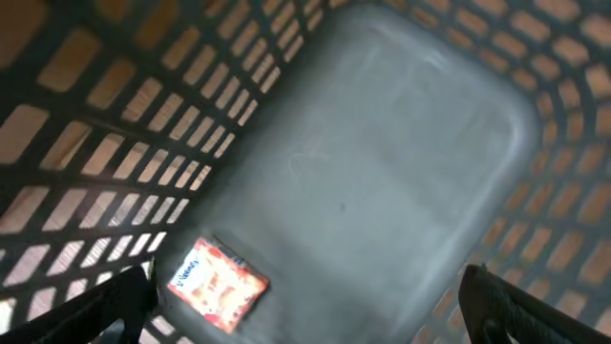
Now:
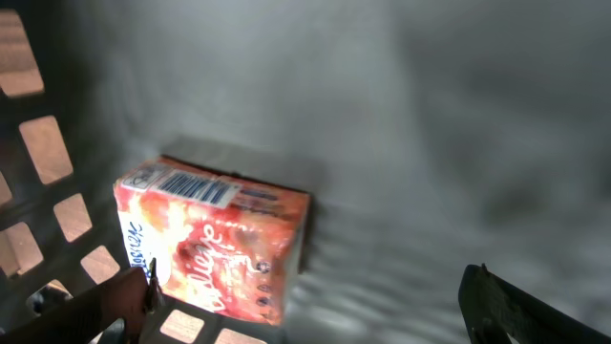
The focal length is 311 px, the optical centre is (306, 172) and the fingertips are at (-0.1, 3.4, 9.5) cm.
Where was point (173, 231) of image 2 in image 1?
[216, 268]
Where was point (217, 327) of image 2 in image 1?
[180, 334]
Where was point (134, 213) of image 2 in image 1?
[200, 253]
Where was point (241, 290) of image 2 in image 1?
[229, 305]
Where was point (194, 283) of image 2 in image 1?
[208, 295]
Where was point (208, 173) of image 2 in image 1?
[233, 252]
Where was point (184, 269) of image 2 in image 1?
[208, 287]
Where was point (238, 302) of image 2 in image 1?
[223, 311]
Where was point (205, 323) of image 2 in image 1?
[175, 330]
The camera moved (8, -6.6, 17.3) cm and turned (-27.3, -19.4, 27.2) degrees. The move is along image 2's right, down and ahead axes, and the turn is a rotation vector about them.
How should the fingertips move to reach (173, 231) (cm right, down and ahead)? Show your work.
In image 1: (216, 268)
Lens distortion: small
Without the rotation = (216, 268) rotated by (27.3, 19.4, -27.2) degrees = (339, 124)
Shift in x = 339 − 173 = 166 px
Pixels from centre = 339 − 306 = 33 px
Depth = (focal length × move right − pixels from centre × move ahead) / shift = (311 × 8 − 33 × 17.3) / 166 = (2488 − 570.9) / 166 = 1917.1 / 166 = 11.5 cm
Right of the camera = (x − centre x) × depth / focal length = (173 − 306) × 11.5 / 311 = -4.9 cm
Down from the camera = (y − centre y) × depth / focal length = (231 − 172) × 11.5 / 311 = 2.2 cm
From the fingertips = (right, down, depth) − fingertips = (-4.9, 2.2, 11.5) − (-0.1, 3.4, 9.5) = (-4.8, -1.2, 2.0) cm
Is that point where the fingertips would close? no
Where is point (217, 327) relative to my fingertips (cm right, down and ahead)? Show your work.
In image 1: (180, 334)
Lens distortion: small
Without the rotation = (180, 334) rotated by (27.3, 19.4, -27.2) degrees = (339, 183)
Shift in y = 183 − 327 = -144 px
Pixels from centre = 183 − 172 = 11 px
Depth = (focal length × move down − pixels from centre × move ahead) / shift = (311 × (-6.6) − 11 × 17.3) / (-144) = (-2052.6 − 190.3) / (-144) = -2242.9 / (-144) = 15.6 cm
Right of the camera = (x − centre x) × depth / focal length = (217 − 306) × 15.6 / 311 = -4.5 cm
Down from the camera = (y − centre y) × depth / focal length = (327 − 172) × 15.6 / 311 = 7.8 cm
From the fingertips = (right, down, depth) − fingertips = (-4.5, 7.8, 15.6) − (-0.1, 3.4, 9.5) = (-4.4, 4.4, 6.1) cm
Is that point where the fingertips would close? no
